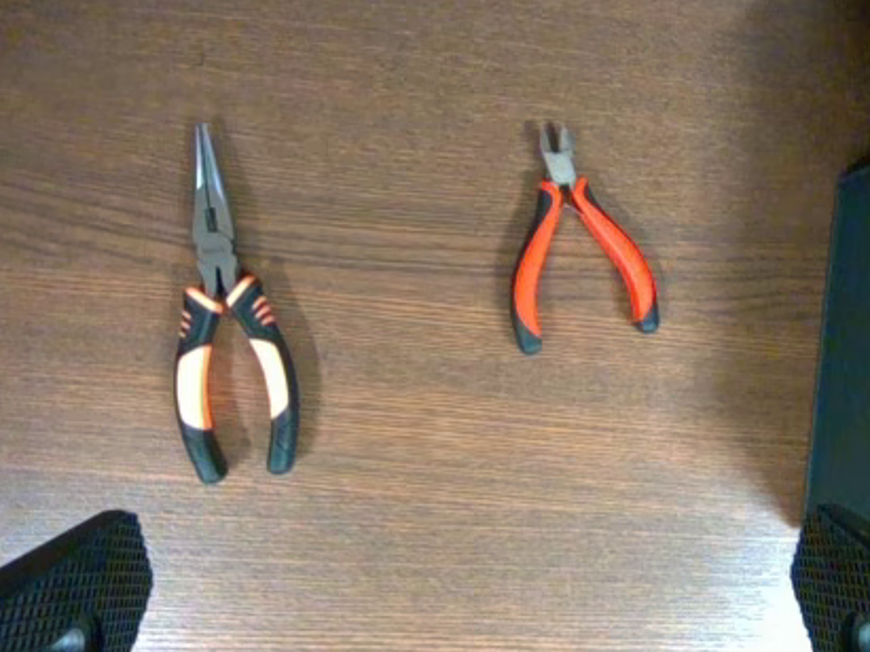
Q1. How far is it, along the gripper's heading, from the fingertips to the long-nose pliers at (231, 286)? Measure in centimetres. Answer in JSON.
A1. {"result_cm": 21}

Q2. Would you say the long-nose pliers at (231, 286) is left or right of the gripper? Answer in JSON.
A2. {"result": "left"}

